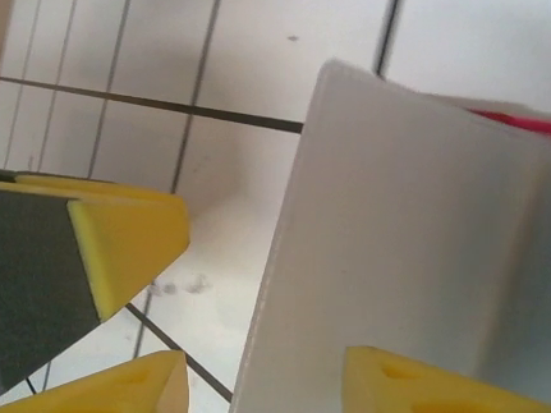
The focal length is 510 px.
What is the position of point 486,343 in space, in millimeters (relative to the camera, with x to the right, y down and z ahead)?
(47, 30, 115)

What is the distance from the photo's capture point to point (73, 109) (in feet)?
1.115

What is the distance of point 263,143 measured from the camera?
0.188 m

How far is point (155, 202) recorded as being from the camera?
0.157 metres

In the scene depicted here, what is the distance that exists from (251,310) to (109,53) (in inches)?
8.05

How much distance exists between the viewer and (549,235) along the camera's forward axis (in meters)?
0.108

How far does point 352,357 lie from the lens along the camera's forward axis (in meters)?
0.086

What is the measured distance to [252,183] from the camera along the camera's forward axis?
0.622 ft

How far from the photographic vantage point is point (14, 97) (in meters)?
0.458

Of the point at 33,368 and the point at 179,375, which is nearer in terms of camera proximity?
the point at 179,375

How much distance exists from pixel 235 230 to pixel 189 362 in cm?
5.9

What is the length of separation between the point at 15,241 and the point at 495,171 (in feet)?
0.394

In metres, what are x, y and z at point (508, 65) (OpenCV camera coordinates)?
(0.057, -0.034, 0.124)

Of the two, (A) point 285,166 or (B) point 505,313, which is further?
(A) point 285,166

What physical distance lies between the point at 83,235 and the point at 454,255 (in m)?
0.095

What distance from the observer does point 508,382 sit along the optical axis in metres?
0.110

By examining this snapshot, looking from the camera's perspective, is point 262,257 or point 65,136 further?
point 65,136

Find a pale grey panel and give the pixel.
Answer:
(409,246)
